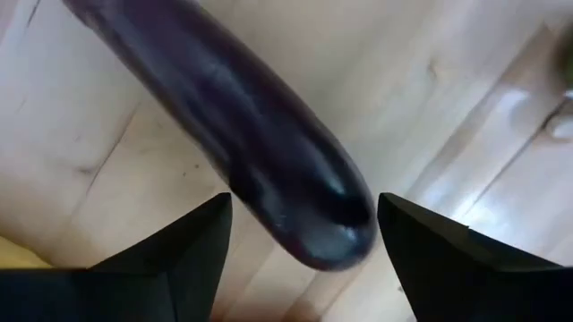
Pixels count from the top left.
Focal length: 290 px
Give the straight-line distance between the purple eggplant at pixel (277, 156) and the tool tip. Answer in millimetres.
Approximately 32 mm.
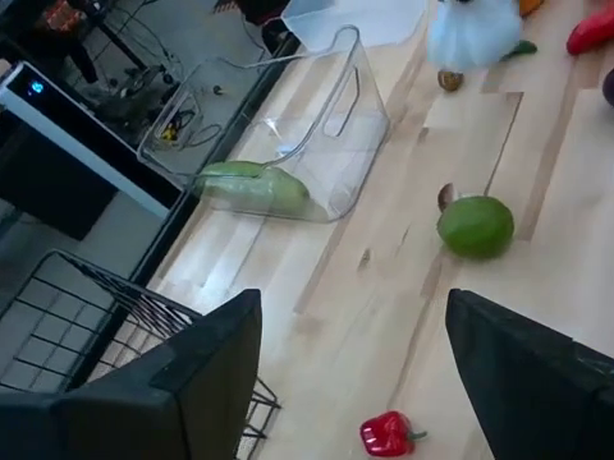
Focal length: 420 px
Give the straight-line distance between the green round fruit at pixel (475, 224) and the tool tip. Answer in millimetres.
Approximately 212 mm.
